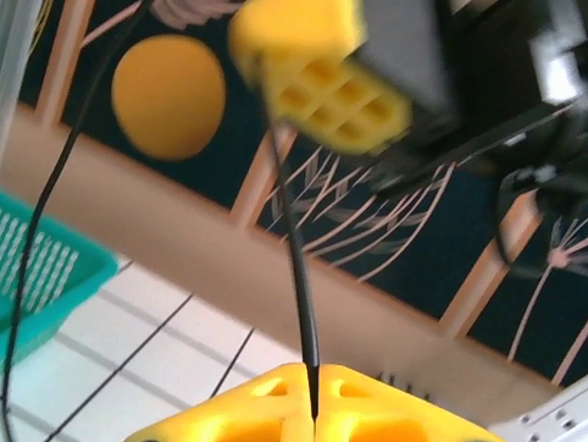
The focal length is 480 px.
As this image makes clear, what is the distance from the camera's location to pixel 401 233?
687 mm

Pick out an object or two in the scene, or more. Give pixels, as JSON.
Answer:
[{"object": "black cable", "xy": [297, 275]}]

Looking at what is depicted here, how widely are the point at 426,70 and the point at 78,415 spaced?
44.0 cm

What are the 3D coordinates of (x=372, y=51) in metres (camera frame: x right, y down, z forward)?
(0.023, -0.050, 0.142)

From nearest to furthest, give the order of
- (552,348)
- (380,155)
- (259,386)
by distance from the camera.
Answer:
1. (259,386)
2. (380,155)
3. (552,348)

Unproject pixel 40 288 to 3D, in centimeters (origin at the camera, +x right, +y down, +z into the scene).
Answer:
(-26.7, 7.1, 51.0)

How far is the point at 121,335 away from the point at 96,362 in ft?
0.18

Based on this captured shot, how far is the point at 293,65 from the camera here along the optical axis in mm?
151

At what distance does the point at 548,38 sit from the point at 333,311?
0.62m

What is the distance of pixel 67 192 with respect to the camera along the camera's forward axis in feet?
2.55

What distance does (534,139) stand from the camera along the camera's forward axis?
19.0cm

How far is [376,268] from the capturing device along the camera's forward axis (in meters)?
0.71

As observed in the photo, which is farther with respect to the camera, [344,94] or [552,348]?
[552,348]

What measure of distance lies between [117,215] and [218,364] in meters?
0.32

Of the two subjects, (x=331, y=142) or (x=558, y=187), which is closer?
(x=331, y=142)

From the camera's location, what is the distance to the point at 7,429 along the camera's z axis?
0.40m

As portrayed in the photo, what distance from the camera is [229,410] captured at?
0.241ft

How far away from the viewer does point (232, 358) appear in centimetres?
61.2
